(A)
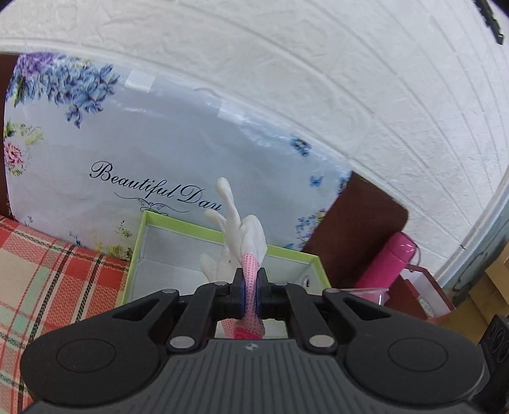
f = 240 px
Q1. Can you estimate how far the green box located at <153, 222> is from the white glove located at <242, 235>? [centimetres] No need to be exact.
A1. Around 18 centimetres.

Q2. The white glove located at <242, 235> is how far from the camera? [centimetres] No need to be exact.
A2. 16 centimetres from the camera.

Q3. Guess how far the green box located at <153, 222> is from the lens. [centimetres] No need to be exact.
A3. Somewhere near 29 centimetres.

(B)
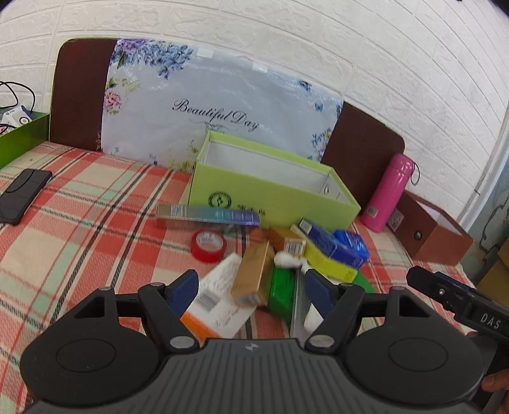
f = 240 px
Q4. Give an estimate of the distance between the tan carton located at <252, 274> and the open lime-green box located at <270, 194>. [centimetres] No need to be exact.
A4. Around 14 centimetres.

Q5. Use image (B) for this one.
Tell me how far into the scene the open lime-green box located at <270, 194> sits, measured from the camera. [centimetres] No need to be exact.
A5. Roughly 35 centimetres from the viewpoint.

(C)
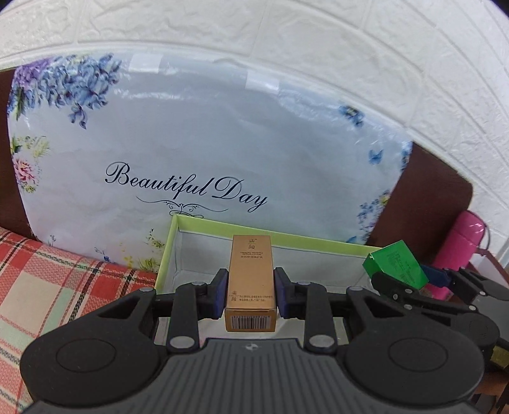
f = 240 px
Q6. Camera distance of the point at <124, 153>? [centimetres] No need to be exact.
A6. Its depth is about 20 centimetres.

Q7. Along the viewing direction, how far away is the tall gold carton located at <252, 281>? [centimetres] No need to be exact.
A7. Its depth is about 13 centimetres.

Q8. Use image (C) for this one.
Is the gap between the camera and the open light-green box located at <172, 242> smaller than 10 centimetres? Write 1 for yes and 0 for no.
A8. 0

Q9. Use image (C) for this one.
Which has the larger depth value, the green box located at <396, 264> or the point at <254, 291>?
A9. Probably the green box located at <396, 264>.

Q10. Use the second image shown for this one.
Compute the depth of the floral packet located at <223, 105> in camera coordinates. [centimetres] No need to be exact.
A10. I'd say 42 centimetres.

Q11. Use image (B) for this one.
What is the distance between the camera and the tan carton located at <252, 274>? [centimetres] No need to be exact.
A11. About 24 centimetres from the camera.

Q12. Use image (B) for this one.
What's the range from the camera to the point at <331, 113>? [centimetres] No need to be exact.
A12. Close to 44 centimetres.

